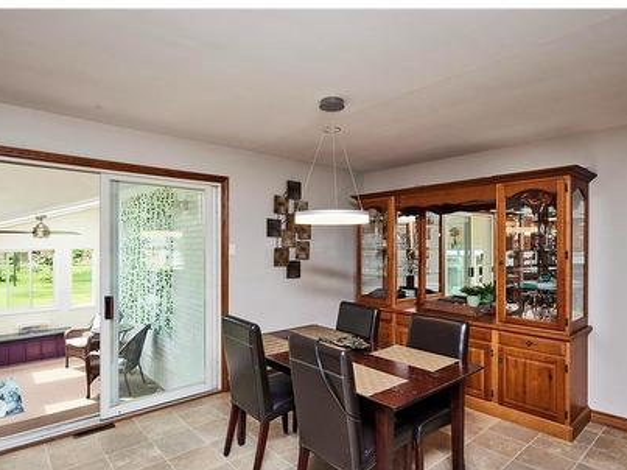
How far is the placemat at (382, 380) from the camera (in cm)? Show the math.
Edges: (352, 364), (406, 382)
True size ≈ 29.2 cm
Apparent size = sqrt((406 - 352)^2 + (382 - 364)^2) = 57 px
Focal length ≈ 390 px
Distance = focal length * true size / apparent size = 390 * 29.2 / 57 = 199.8 cm
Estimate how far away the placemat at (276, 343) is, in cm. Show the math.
Edges: (263, 345), (288, 345)
True size ≈ 17.9 cm
Apparent size = 288 - 263 = 25 px
Distance = focal length * true size / apparent size = 390 * 17.9 / 25 = 279.2 cm
